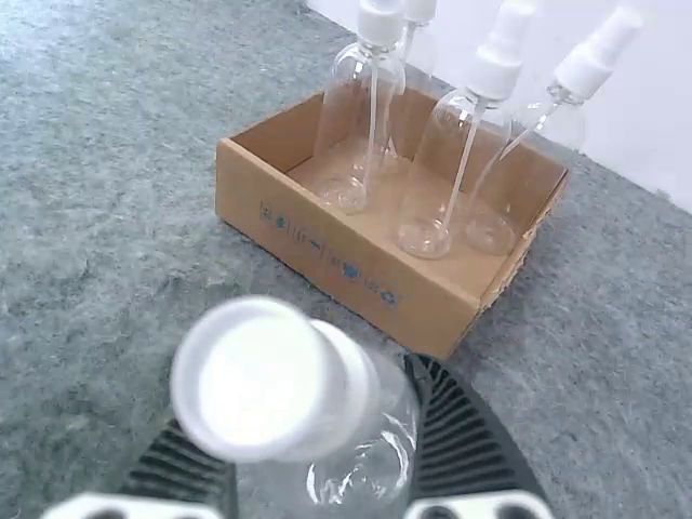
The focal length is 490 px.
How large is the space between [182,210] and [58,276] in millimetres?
75

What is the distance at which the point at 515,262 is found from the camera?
0.801ft

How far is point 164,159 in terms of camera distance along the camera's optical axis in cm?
31.7

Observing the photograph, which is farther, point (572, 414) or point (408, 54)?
point (408, 54)

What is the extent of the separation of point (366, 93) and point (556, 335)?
6.92 inches

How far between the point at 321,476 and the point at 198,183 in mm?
241

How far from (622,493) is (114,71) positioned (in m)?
0.43

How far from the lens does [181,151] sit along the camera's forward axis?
32.6 cm

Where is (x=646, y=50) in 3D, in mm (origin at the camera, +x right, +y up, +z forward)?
(227, 165, 383)

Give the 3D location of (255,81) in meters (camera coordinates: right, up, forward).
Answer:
(-0.084, 0.150, 0.411)

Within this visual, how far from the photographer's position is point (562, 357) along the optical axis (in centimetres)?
27.6

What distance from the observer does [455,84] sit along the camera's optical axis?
1.603 ft

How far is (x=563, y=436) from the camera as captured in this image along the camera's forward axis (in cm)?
24.1

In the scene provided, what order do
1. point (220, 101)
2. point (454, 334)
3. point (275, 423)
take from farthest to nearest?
point (220, 101) → point (454, 334) → point (275, 423)

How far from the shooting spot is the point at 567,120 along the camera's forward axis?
260 millimetres

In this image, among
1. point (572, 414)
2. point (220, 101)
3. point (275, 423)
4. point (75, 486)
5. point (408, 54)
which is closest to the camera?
point (275, 423)

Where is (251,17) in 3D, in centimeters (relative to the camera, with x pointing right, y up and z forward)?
(-10.6, 24.7, 49.8)

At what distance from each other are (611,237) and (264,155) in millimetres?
262

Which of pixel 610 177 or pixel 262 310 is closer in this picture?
pixel 262 310

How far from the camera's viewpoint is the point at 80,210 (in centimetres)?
27.2

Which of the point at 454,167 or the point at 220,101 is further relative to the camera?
the point at 220,101

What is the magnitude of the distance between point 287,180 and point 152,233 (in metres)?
0.09

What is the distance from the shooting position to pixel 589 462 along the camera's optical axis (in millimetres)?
234
